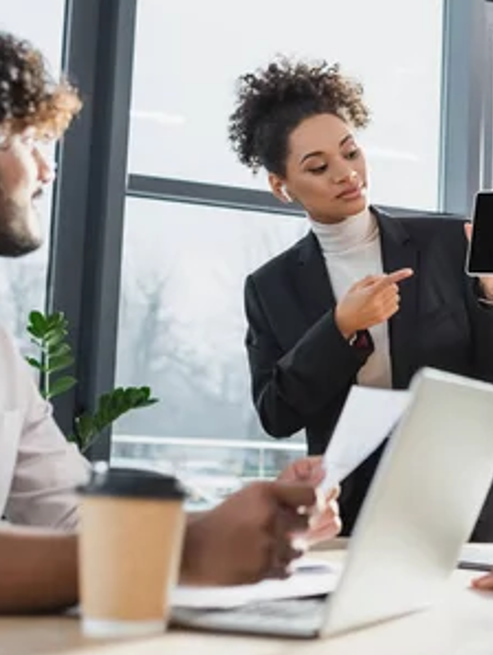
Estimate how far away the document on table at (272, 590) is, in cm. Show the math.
Opposite edges: (172, 598), (337, 574)
Real span ≈ 15.0 cm
Span in pixels = √((337 - 172)² + (598 - 574)²) = 167 px
Focal length ≈ 1300 px
Distance = focal length × real span / span in pixels = 1300 × 15.0 / 167 = 116.8 cm
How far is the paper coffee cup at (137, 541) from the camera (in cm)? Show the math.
Opposite edges: (130, 467), (130, 636)
Real span ≈ 12.3 cm
Span in pixels = 636 - 467 = 169 px
Distance = focal length × real span / span in pixels = 1300 × 12.3 / 169 = 94.6 cm
